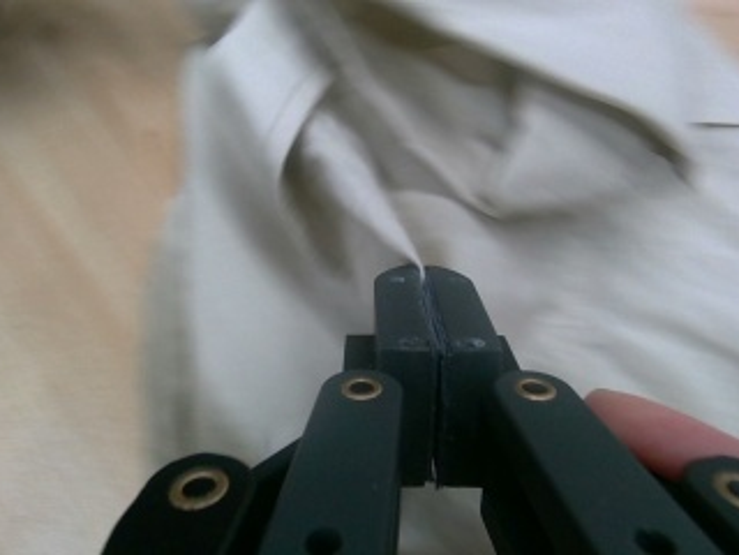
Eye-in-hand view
* **the surface at (x=72, y=255) depth estimate:** 168 millimetres
* **the surface at (x=75, y=287) / the surface at (x=15, y=292) distance:** 19 millimetres
* **the surface at (x=70, y=204) z-depth:** 179 millimetres
* **the surface at (x=125, y=68) or the surface at (x=26, y=211) in front:** The surface at (x=26, y=211)
* **point-to-point distance the surface at (x=70, y=204)–the surface at (x=125, y=68):** 72 millimetres
* **the surface at (x=15, y=292) range from camera:** 162 millimetres
* **measured depth of the surface at (x=75, y=287):** 162 millimetres
* **the surface at (x=12, y=239) camera distance:** 172 millimetres
